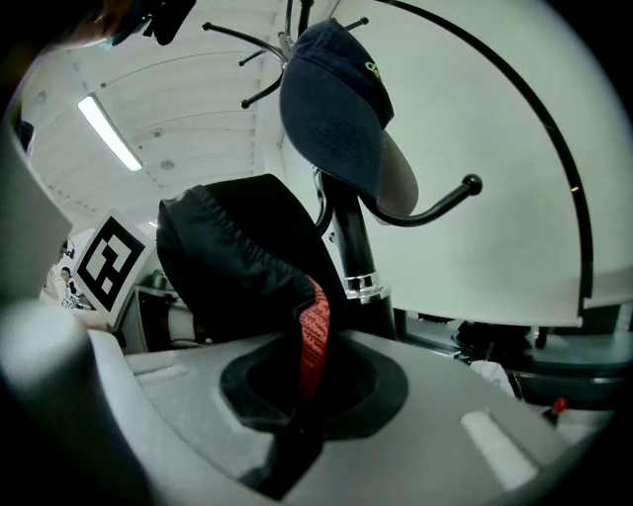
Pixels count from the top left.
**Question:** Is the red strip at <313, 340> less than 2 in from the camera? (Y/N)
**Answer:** N.

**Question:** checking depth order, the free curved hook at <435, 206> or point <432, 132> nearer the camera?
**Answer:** free curved hook at <435, 206>

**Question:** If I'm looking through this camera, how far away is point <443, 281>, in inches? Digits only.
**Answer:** 14.2

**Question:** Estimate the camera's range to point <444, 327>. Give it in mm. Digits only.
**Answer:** 747

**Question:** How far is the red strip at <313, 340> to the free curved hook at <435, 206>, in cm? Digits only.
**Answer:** 15.0

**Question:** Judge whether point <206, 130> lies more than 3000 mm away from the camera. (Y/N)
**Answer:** N.

